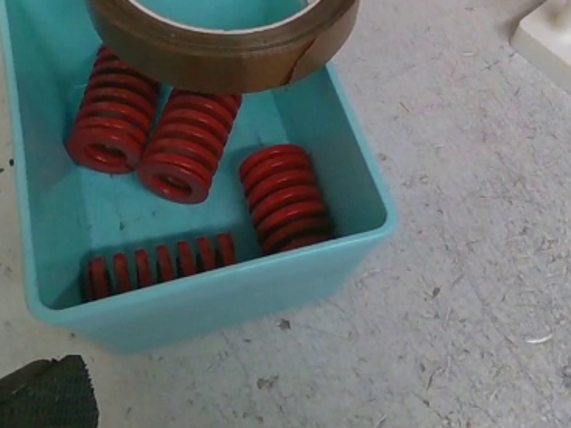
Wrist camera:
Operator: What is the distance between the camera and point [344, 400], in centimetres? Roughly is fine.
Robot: 23 centimetres
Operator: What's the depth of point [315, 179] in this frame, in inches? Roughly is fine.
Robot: 10 inches
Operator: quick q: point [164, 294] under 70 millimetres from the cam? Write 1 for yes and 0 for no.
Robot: 0
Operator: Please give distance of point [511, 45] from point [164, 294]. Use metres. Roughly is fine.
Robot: 0.24 metres
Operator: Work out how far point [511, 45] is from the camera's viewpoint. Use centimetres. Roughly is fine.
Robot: 32 centimetres
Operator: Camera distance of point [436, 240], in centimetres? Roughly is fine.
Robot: 27 centimetres
